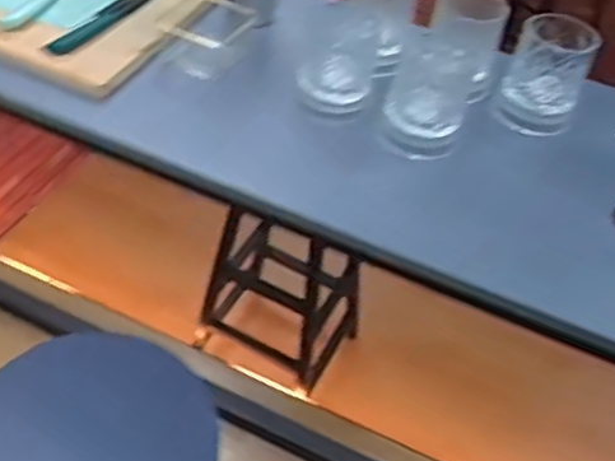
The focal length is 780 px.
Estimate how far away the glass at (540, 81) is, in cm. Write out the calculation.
Edges: (569, 15), (521, 133)
True size ≈ 14.2 cm
Size in pixels = √((569 - 521)² + (133 - 15)²) = 127 px
Distance = focal length × true size / size in pixels = 780 × 14.2 / 127 = 87.2 cm
